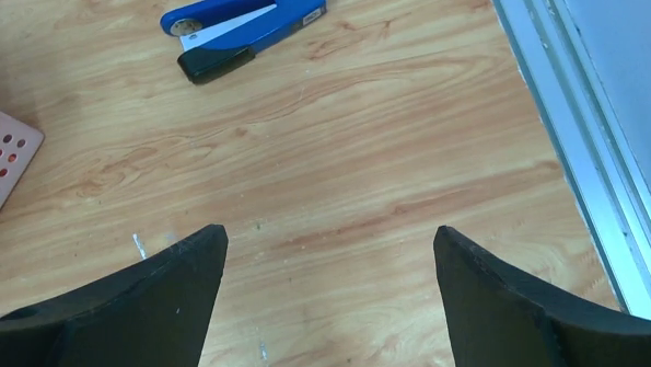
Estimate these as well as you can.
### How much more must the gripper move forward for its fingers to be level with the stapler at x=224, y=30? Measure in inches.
Around 10.7in forward.

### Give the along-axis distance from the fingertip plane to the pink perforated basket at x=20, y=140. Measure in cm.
Around 18.7cm forward.

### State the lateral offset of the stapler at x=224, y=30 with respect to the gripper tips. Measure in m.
Probably 0.105m left.

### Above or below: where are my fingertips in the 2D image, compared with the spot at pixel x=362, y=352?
In the 2D image, the fingertips are above the spot at pixel x=362, y=352.

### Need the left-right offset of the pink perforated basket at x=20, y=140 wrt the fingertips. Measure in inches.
Roughly 11.1in left for the pink perforated basket at x=20, y=140.

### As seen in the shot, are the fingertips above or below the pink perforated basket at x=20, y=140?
The fingertips appear below the pink perforated basket at x=20, y=140 in the shot.

